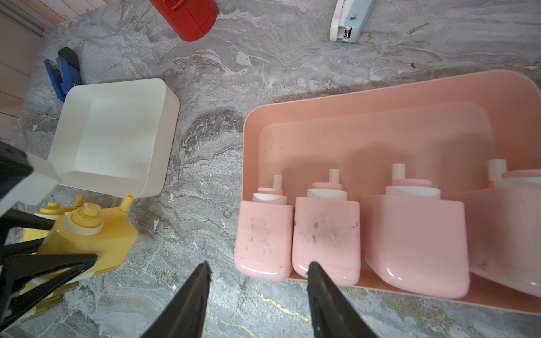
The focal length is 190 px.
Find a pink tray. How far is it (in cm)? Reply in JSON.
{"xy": [440, 126], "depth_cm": 20.9}
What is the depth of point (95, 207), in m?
0.223
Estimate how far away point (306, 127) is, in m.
0.257
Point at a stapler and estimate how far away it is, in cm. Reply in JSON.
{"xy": [352, 11], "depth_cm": 23.6}
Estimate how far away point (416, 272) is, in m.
0.132
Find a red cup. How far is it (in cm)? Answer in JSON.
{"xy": [190, 15], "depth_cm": 31.4}
